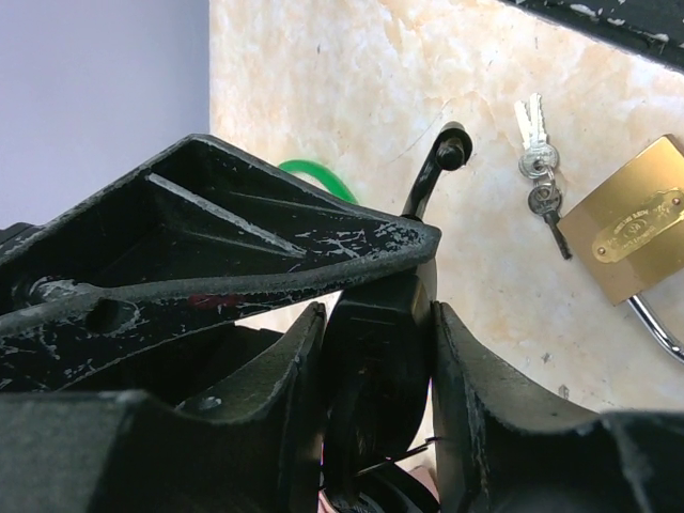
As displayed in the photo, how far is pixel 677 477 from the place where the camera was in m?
0.029

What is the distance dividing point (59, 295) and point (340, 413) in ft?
0.220

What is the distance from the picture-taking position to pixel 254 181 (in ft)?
0.438

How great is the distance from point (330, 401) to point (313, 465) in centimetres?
1.9

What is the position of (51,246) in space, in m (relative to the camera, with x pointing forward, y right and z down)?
(0.104, -0.062, -0.002)

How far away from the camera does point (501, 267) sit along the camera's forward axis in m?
0.287

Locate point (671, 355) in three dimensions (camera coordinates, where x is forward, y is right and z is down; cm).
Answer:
(20.8, 15.8, 4.8)

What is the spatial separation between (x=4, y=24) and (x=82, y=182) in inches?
8.85

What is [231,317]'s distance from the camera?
106mm

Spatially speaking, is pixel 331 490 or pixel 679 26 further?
pixel 679 26

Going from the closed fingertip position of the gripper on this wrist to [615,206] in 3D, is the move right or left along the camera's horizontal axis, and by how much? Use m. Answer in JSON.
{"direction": "right", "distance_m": 0.112}

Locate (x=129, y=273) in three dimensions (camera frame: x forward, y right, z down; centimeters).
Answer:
(11.7, -5.2, 0.4)

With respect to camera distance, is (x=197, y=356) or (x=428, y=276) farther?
(x=197, y=356)

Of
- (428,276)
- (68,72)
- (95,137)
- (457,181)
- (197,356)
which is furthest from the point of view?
(95,137)

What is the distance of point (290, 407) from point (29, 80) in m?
0.711

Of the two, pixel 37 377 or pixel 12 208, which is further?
pixel 12 208

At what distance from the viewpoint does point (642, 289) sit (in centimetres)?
19.8

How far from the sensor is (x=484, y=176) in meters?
0.283

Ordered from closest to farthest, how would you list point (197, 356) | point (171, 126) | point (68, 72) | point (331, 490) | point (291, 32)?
point (331, 490)
point (197, 356)
point (291, 32)
point (68, 72)
point (171, 126)

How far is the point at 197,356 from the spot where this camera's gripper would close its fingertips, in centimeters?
6.7

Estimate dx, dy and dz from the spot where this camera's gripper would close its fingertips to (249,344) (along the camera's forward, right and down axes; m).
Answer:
(0.030, -0.047, 0.014)

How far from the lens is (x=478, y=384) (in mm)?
83

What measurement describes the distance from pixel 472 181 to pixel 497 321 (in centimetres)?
9.4

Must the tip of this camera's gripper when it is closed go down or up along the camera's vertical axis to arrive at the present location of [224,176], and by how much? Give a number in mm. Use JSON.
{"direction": "up", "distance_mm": 42}

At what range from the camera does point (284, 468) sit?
0.078 metres

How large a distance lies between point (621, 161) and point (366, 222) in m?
0.155

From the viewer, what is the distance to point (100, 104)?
68.0 centimetres
